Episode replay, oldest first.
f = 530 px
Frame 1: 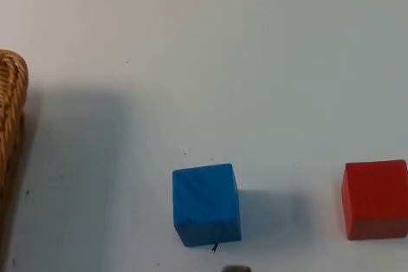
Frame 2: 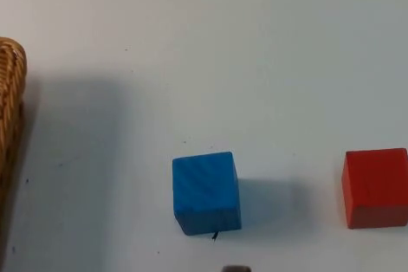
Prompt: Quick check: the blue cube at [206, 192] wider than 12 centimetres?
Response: Nope

